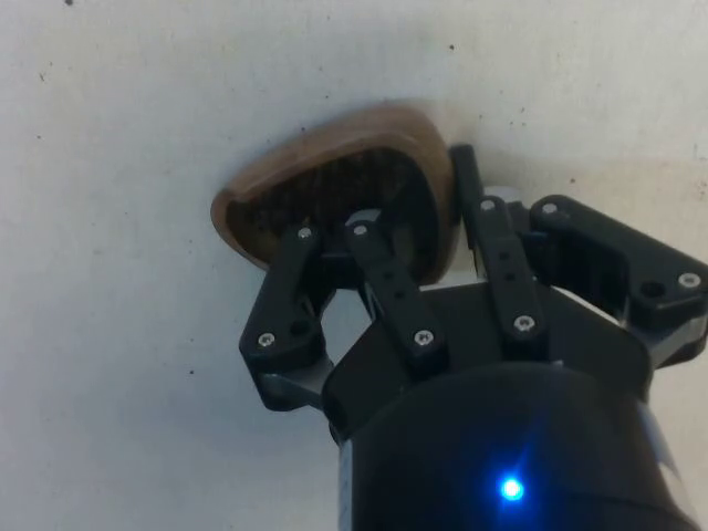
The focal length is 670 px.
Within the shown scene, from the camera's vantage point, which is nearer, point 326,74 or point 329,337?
point 326,74

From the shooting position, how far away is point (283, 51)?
23.7 cm

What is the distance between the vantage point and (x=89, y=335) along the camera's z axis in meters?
0.34

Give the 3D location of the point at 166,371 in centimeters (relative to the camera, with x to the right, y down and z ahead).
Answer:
(-9.8, 4.9, 35.0)

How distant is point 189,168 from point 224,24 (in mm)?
61

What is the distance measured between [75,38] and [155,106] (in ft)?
0.12

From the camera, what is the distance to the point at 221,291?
12.23 inches

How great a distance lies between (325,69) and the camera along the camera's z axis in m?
0.24

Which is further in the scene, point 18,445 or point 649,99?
point 18,445

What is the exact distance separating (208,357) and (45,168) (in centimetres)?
11.7

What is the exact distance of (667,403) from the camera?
0.32 m

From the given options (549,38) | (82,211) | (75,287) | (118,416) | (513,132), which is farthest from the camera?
(118,416)

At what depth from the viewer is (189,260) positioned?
0.990 feet

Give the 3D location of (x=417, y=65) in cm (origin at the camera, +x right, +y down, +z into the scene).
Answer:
(2.1, -7.3, 23.4)

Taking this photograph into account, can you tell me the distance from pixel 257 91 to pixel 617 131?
130 millimetres

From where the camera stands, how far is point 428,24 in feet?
0.74

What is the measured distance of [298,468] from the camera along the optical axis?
15.20 inches
